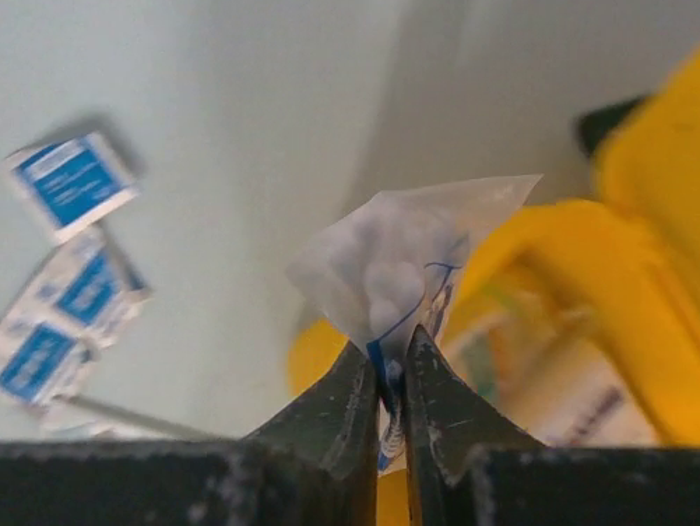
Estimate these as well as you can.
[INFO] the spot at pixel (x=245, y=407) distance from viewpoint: 33.8 centimeters.
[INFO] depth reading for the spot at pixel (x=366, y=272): 13.7 centimeters.
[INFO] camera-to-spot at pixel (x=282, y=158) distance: 32.8 centimeters.
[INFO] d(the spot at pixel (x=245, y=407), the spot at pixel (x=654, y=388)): 22.2 centimeters.
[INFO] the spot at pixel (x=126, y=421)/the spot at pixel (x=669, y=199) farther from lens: The spot at pixel (x=126, y=421).
